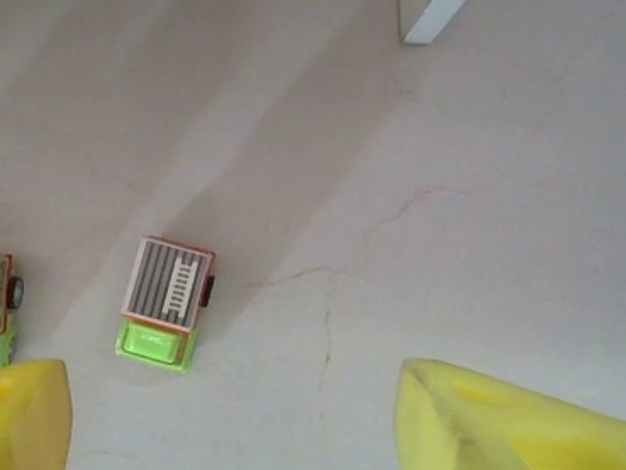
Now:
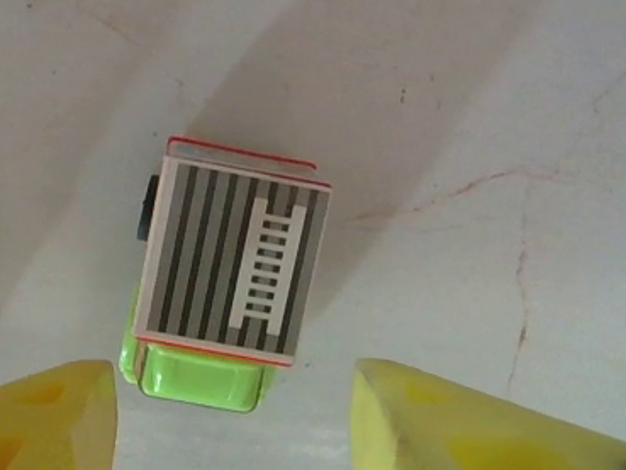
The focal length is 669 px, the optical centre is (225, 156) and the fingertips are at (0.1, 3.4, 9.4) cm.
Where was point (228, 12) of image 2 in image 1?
[183, 182]
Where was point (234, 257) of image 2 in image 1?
[166, 282]
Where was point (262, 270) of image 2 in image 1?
[177, 288]
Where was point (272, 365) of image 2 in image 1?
[181, 333]
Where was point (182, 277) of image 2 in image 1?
[144, 289]
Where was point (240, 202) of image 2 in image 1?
[170, 259]
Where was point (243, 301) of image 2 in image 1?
[168, 302]
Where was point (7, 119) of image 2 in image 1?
[75, 227]
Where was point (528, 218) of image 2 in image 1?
[330, 293]
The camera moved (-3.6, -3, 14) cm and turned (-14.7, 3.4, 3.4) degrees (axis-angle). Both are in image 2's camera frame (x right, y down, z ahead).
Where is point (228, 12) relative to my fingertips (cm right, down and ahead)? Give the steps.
Match in image 1: (183, 182)
Lens distortion: small
Without the rotation = (183, 182) rotated by (14.7, -3.4, -3.4) degrees = (138, 11)
Shift in x = 138 − 228 = -90 px
Pixels from centre = 138 − 225 = -87 px
Depth = (focal length × move right − pixels from centre × move ahead) ÷ shift = (669 × (-3.6) − (-87) × 14) ÷ (-90) = (-2408.4 − (-1218)) ÷ (-90) = -1190.4 ÷ (-90) = 13.2 cm
Right of the camera = (x − centre x) × depth ÷ focal length = (228 − 225) × 13.2 ÷ 669 = 0.1 cm
Down from the camera = (y − centre y) × depth ÷ focal length = (12 − 156) × 13.2 ÷ 669 = -2.8 cm
From the fingertips = (right, down, depth) − fingertips = (0.1, -2.8, 13.2) − (0.1, 3.4, 9.4) = (0.0, -6.2, 3.8) cm
Would closing now pinch that exact spot? no
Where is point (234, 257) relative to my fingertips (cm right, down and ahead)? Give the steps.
Match in image 1: (166, 282)
Lens distortion: small
Without the rotation = (166, 282) rotated by (14.7, -3.4, -3.4) degrees = (129, 114)
Shift in y = 114 − 257 = -143 px
Pixels from centre = 114 − 156 = -42 px
Depth = (focal length × move down − pixels from centre × move ahead) ÷ shift = (669 × (-3) − (-42) × 14) ÷ (-143) = (-2007 − (-588)) ÷ (-143) = -1419 ÷ (-143) = 9.9 cm
Right of the camera = (x − centre x) × depth ÷ focal length = (234 − 225) × 9.9 ÷ 669 = 0.1 cm
Down from the camera = (y − centre y) × depth ÷ focal length = (257 − 156) × 9.9 ÷ 669 = 1.5 cm
From the fingertips = (right, down, depth) − fingertips = (0.1, 1.5, 9.9) − (0.1, 3.4, 9.4) = (0.0, -1.9, 0.5) cm
Would closing now pinch that exact spot? maybe
